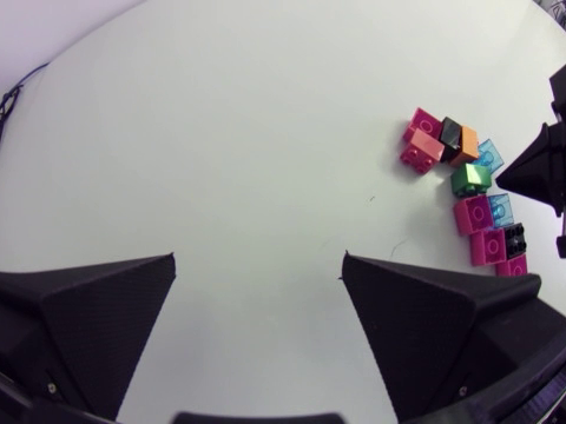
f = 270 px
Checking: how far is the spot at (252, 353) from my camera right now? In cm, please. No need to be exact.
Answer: 21 cm
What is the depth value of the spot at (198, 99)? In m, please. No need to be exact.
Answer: 0.27 m
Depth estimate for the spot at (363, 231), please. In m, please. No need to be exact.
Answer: 0.22 m
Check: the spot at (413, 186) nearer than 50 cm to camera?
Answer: yes
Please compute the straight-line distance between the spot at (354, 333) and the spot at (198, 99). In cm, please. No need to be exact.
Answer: 28 cm
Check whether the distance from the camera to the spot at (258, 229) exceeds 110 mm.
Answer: yes
